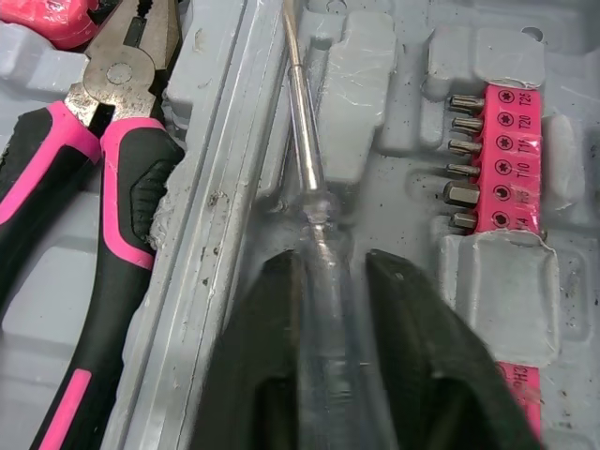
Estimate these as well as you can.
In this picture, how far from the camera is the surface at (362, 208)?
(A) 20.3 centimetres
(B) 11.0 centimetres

(B)

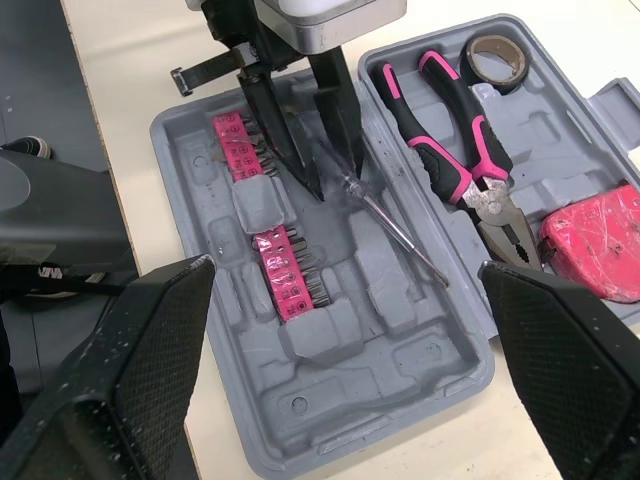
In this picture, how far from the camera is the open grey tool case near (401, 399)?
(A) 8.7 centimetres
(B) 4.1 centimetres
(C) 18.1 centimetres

(C)

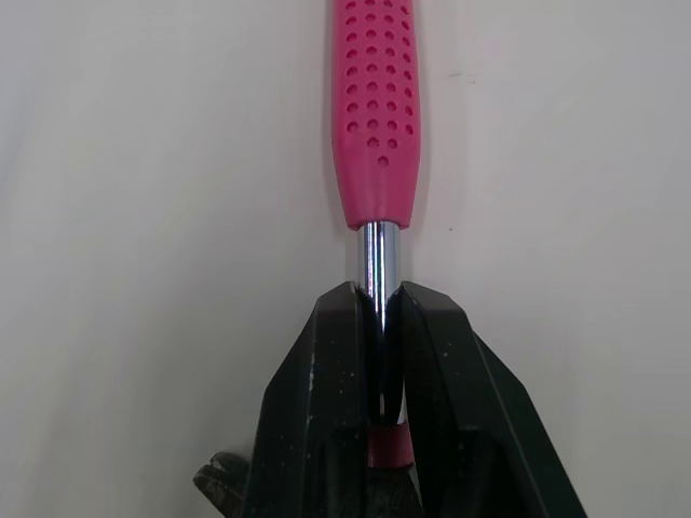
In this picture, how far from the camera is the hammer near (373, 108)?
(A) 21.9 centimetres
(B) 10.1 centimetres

(B)

